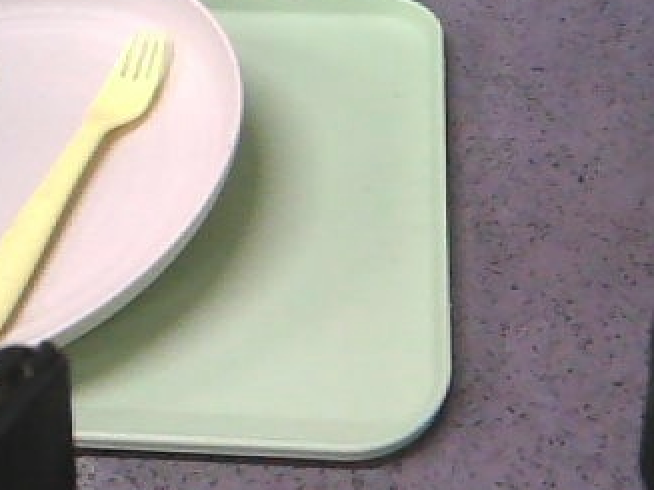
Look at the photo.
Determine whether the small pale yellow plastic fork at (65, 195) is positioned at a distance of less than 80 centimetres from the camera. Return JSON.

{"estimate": true}

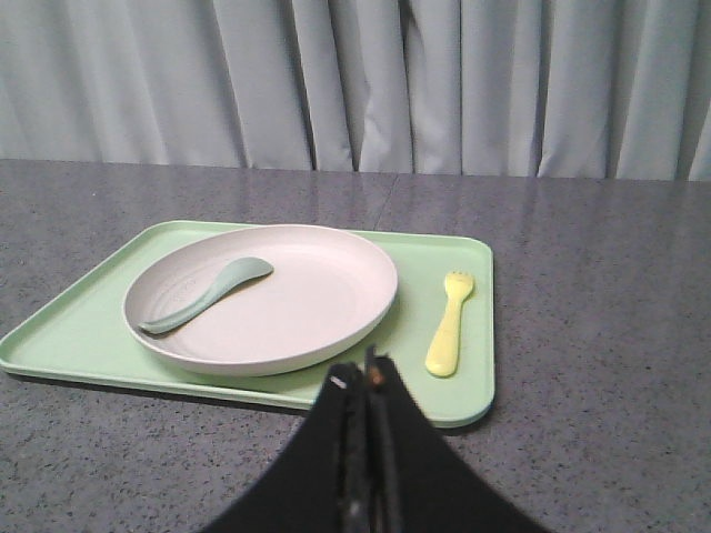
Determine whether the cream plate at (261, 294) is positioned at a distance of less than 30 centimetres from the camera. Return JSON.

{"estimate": false}

